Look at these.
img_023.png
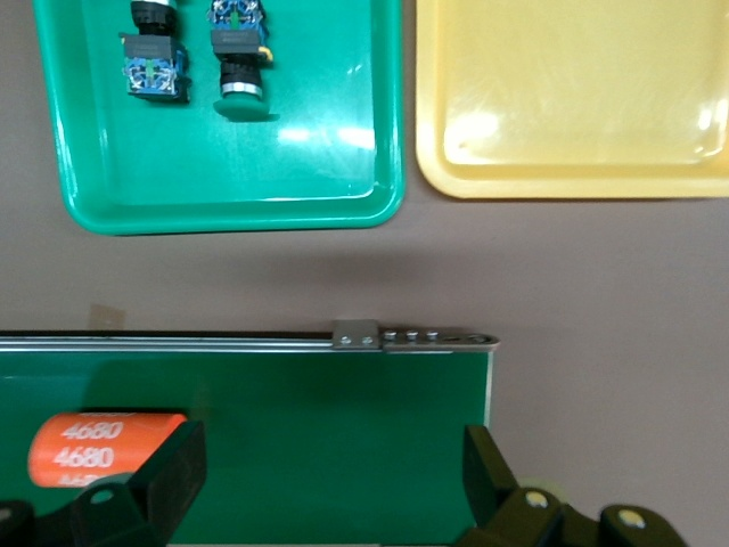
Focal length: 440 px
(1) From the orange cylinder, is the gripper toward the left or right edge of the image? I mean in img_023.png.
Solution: right
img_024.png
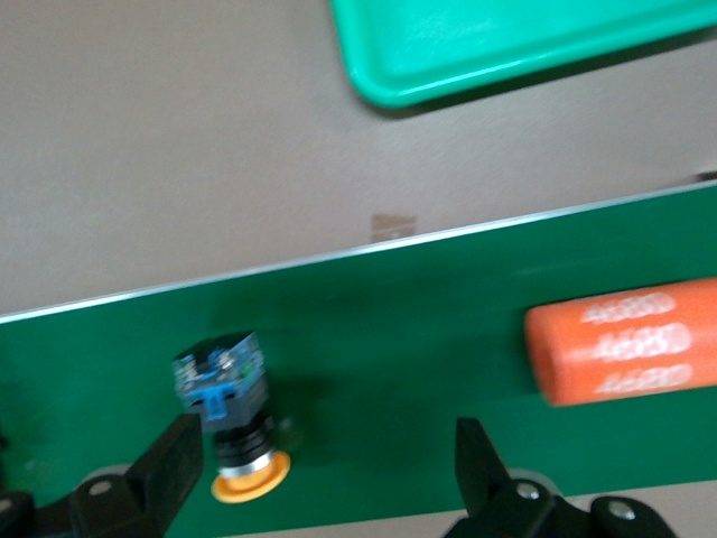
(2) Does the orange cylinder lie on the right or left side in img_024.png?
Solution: right
